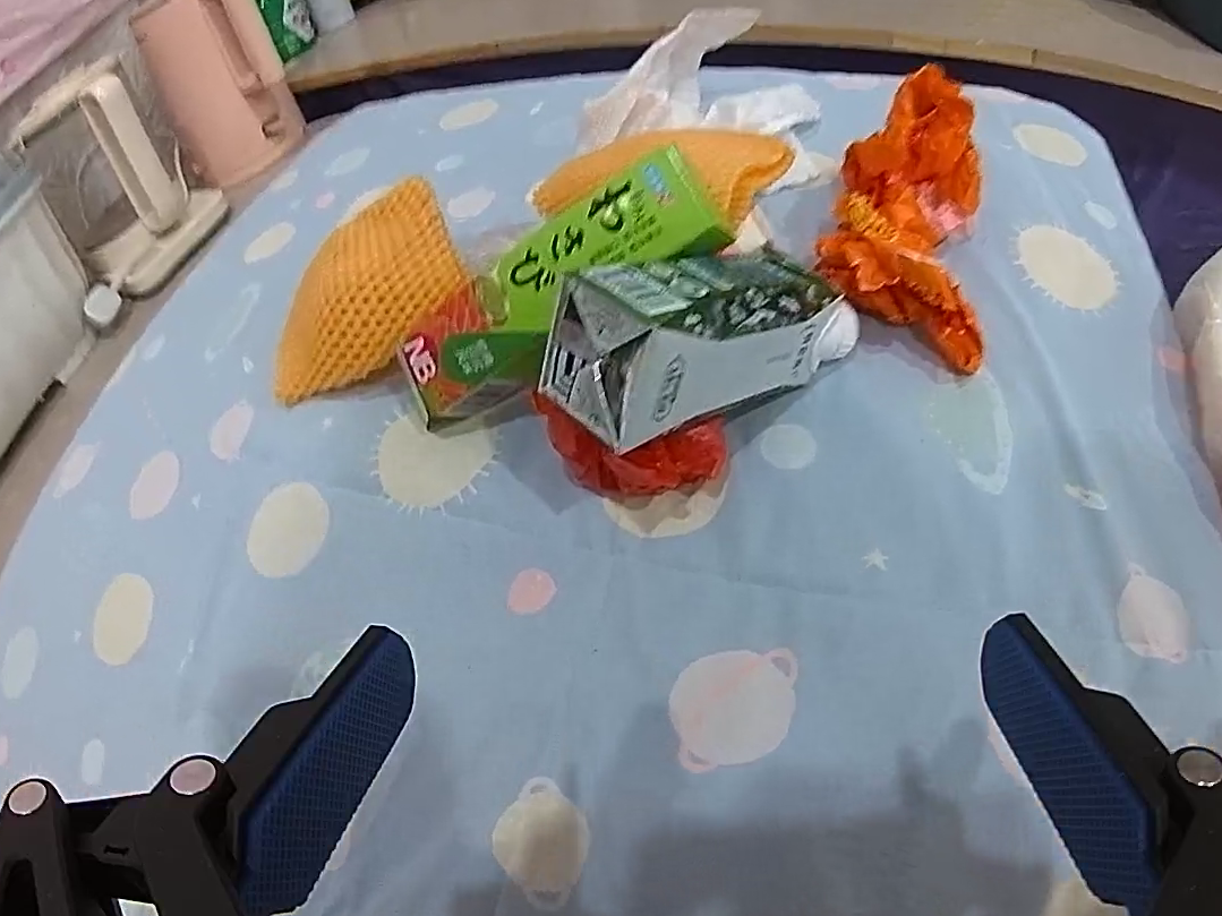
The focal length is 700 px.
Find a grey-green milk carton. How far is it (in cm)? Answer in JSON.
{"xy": [655, 347], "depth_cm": 20.2}
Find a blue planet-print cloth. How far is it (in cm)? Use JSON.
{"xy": [699, 863], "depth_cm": 18.6}
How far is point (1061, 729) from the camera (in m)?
0.08
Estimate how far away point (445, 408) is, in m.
0.29
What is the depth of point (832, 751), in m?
0.20
